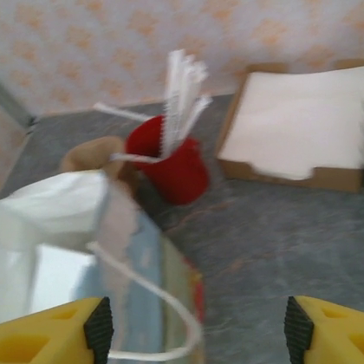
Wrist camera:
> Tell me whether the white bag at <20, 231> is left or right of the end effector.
To grasp the white bag at <20, 231>, the jaws have to slide left.
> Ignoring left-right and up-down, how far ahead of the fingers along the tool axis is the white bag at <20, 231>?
Along the tool axis, the white bag at <20, 231> sits beyond the tool tip by 7.7 inches.
